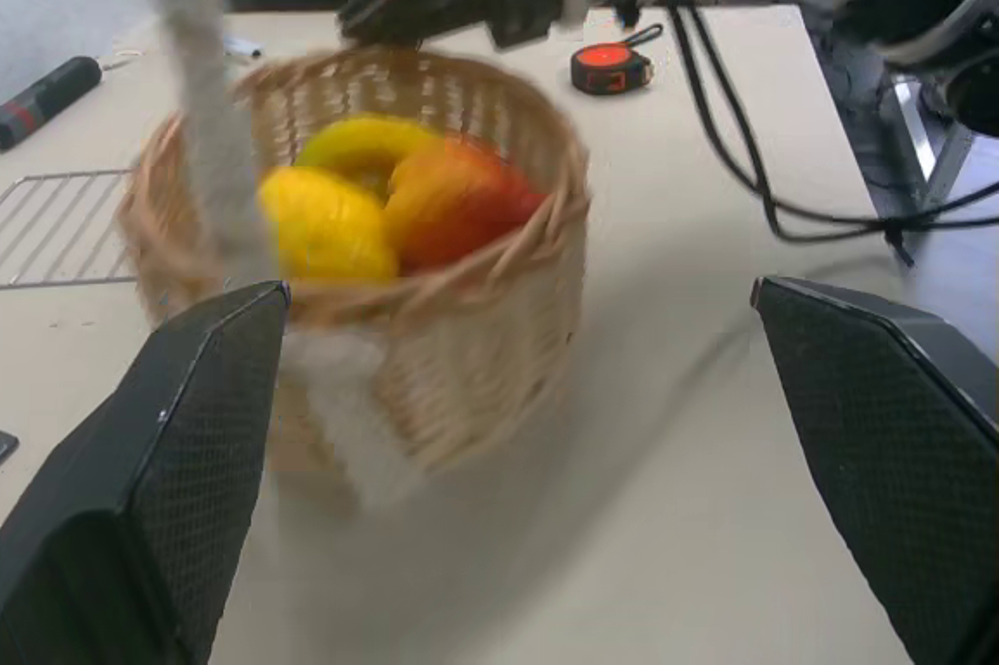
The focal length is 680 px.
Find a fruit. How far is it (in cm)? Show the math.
Location: (457, 198)
Edge pixels: (387, 232), (511, 166)
Apparent size = √((511 - 387)² + (232 - 166)²) = 140 px
Real size ≈ 6.1 cm
Depth = focal length · real size / apparent size = 680 · 6.1 / 140 = 29.6 cm
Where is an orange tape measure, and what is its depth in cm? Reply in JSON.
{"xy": [612, 68], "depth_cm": 59.2}
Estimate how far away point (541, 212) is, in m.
0.251
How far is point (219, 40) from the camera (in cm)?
16.8
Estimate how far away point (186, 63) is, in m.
0.168
